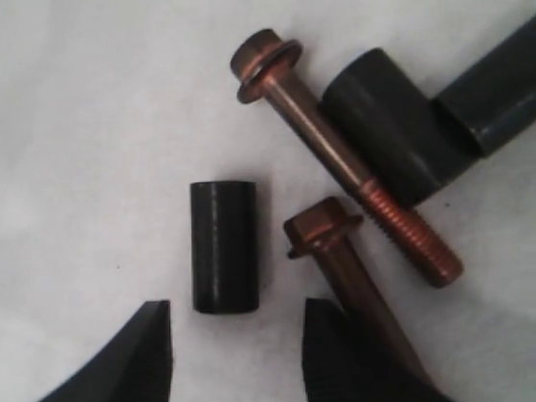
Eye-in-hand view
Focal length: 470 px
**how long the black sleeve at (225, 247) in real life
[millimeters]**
33 mm

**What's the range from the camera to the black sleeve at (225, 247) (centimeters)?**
11.6 cm

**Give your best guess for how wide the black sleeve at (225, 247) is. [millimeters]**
17 mm

